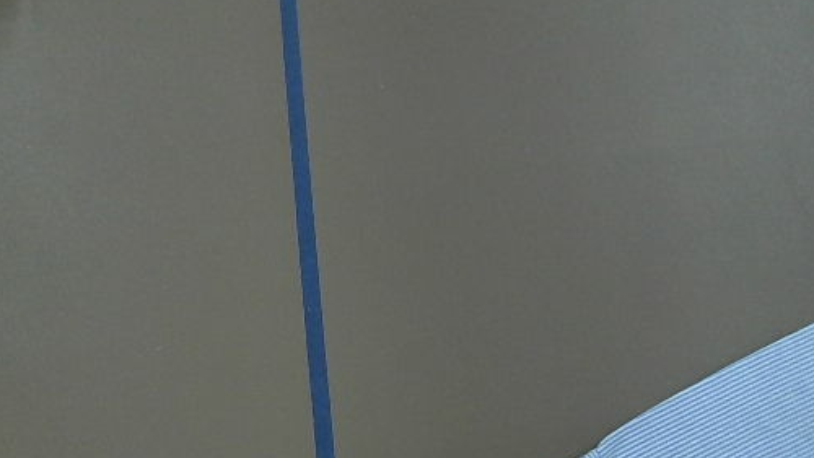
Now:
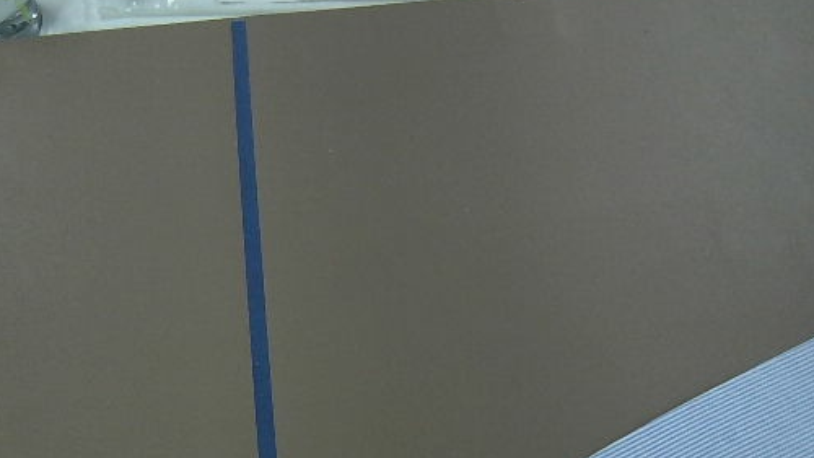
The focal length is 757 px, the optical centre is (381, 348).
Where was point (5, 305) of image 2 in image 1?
[51, 248]
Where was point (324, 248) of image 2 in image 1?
[377, 189]
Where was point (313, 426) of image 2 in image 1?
[367, 373]
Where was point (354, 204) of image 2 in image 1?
[407, 143]
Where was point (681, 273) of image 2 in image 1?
[752, 215]
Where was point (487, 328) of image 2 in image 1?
[547, 273]
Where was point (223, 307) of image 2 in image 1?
[274, 250]
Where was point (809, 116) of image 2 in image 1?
out of view
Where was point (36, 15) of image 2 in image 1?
out of view
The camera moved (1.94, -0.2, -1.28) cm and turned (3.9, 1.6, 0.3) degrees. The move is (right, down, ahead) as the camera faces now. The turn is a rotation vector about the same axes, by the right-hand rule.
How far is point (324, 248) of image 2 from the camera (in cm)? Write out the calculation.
Match in image 1: (377, 189)
Lens distortion: small
Corrected for the turn = (377, 189) rotated by (-3.9, -1.6, -0.3) degrees = (355, 242)
Shift in x = 355 - 324 = 31 px
Pixels from centre = 355 - 381 = -26 px
Depth = (focal length · move right - pixels from centre · move ahead) / shift = (757 · 1.94 - (-26) · (-1.28)) / 31 = (1468.58 - 33.28) / 31 = 1435.3 / 31 = 46.3 cm
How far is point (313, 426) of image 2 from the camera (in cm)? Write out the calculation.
Match in image 1: (367, 373)
Lens distortion: small
Corrected for the turn = (367, 373) rotated by (-3.9, -1.6, -0.3) degrees = (346, 425)
Shift in x = 346 - 313 = 33 px
Pixels from centre = 346 - 381 = -35 px
Depth = (focal length · move right - pixels from centre · move ahead) / shift = (757 · 1.94 - (-35) · (-1.28)) / 33 = (1468.58 - 44.8) / 33 = 1423.78 / 33 = 43.1 cm
